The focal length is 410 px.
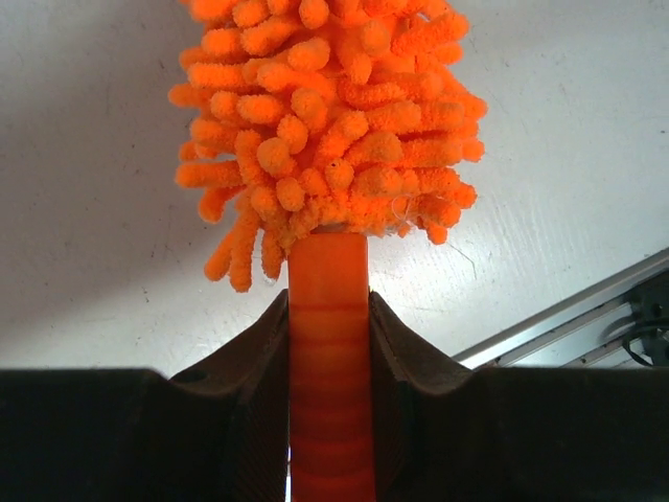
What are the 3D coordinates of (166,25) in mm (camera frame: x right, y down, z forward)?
(-92, -123, 223)

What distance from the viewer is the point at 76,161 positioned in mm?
227

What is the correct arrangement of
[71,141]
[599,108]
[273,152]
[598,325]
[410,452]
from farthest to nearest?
1. [598,325]
2. [599,108]
3. [71,141]
4. [273,152]
5. [410,452]

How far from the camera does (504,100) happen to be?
25.4 cm

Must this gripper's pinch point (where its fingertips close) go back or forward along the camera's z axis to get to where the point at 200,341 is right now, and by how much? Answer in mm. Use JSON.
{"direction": "forward", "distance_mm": 103}

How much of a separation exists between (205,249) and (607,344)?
0.937 ft

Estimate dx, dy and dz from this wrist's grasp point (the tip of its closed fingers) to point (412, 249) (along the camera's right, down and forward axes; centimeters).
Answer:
(5.1, -1.9, 11.2)

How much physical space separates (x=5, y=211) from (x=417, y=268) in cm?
24.2

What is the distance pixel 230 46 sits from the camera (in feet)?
0.38

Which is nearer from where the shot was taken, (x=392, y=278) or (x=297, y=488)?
(x=297, y=488)

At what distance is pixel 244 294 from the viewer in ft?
0.82

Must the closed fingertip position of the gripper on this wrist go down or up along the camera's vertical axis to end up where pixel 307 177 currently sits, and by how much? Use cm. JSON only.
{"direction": "up", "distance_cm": 3.8}

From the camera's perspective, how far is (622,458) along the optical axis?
1.20 inches

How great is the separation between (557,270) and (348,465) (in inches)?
8.81

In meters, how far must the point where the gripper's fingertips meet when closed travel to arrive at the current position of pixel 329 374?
0.04

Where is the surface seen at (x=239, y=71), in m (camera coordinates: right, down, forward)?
(-0.027, -0.051, 0.116)

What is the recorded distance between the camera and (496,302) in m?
0.28

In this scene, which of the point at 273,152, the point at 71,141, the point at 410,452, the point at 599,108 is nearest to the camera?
the point at 410,452

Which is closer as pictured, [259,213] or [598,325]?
[259,213]

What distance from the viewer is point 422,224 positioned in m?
0.13

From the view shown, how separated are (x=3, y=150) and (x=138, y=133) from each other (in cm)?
7.1

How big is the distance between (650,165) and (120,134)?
0.34 m

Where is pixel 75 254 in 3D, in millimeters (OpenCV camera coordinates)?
(-149, 2, 235)

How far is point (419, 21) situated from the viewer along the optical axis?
115 mm

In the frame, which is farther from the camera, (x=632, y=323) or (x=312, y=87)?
(x=632, y=323)

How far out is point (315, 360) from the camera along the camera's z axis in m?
0.12

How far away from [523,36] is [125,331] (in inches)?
11.85
